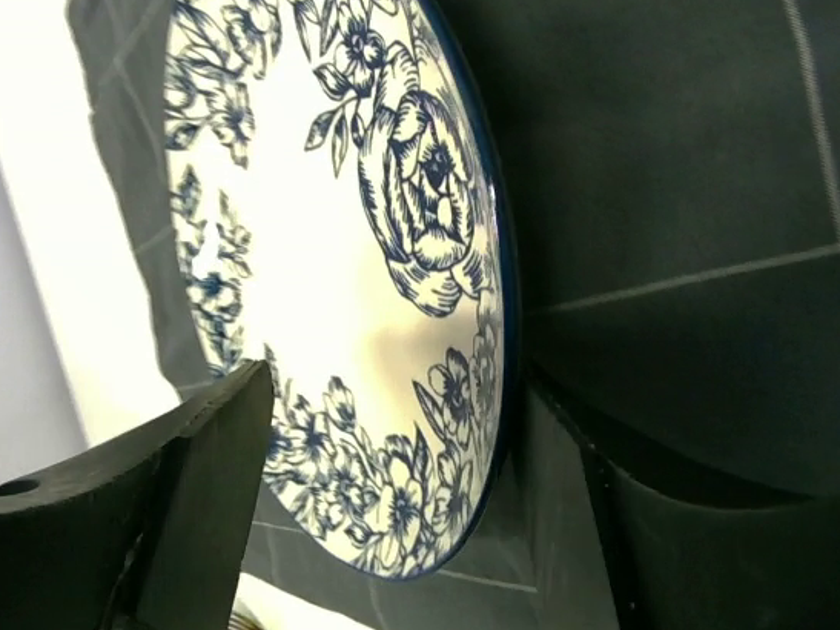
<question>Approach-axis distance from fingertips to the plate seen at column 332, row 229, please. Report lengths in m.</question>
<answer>0.066 metres</answer>
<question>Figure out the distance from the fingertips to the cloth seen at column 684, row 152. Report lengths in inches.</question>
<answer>3.2 inches</answer>
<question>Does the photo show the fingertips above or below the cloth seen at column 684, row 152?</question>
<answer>below</answer>
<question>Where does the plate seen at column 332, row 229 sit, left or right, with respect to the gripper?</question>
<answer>left</answer>
